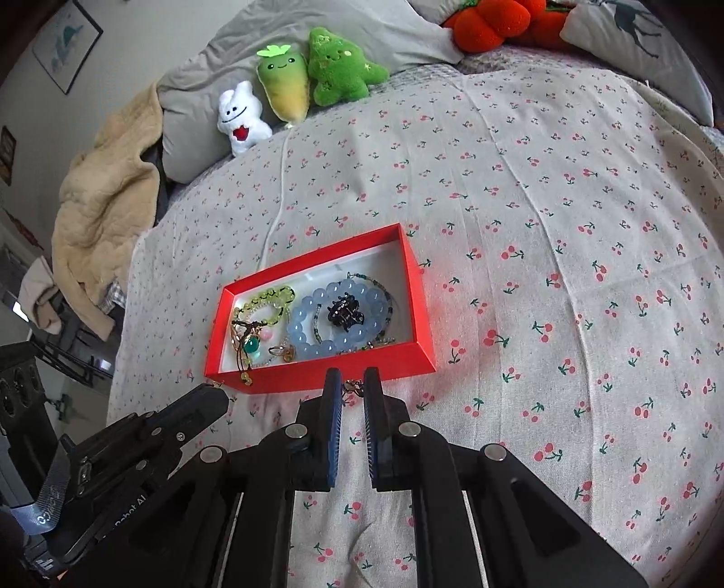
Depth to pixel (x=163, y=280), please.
Looks like 49.6 cm.
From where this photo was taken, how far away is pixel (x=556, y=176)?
Maybe 20.6 cm.
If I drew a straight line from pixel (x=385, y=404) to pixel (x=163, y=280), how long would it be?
About 59.0 cm apart.
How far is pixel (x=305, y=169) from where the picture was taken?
37.1 cm.
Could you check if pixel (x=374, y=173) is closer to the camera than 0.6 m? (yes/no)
Yes
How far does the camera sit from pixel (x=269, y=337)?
Pixel (x=269, y=337) sits about 22.2 cm away.
